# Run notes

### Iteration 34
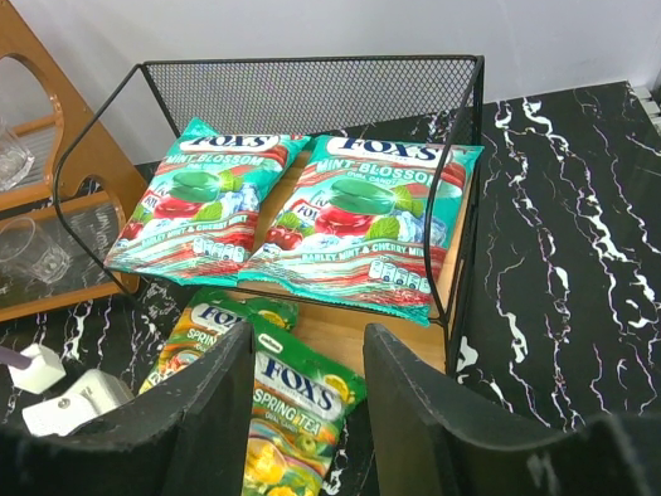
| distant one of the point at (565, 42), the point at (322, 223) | The point at (565, 42) |
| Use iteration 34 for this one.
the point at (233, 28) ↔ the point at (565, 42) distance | 39.7 centimetres |

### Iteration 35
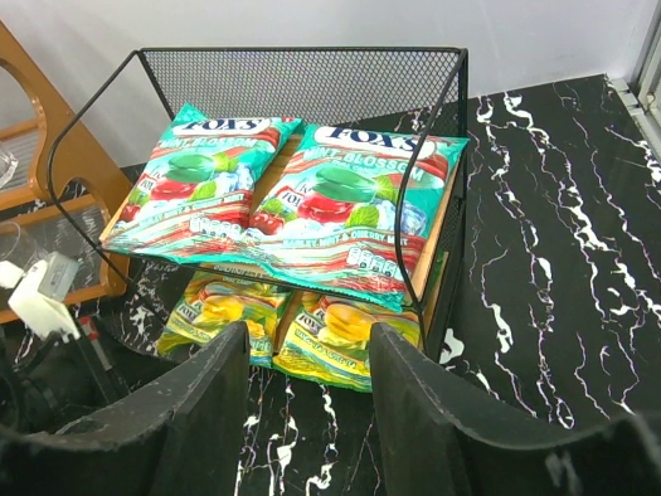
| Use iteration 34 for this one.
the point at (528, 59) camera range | 62.6 centimetres |
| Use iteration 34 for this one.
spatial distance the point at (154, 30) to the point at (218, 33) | 7.6 centimetres |
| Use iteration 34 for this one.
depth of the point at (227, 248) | 35.0 centimetres |
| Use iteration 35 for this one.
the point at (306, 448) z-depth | 44.6 centimetres |
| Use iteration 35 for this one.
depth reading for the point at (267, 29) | 59.1 centimetres |
